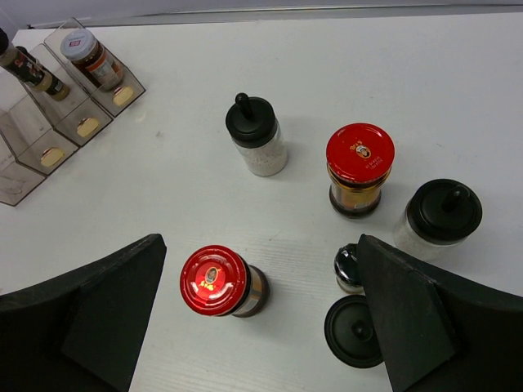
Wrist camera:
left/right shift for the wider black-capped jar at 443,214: 17 cm right
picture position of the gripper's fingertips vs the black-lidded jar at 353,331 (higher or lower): higher
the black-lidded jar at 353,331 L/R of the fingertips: right
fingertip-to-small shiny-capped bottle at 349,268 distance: 18 cm
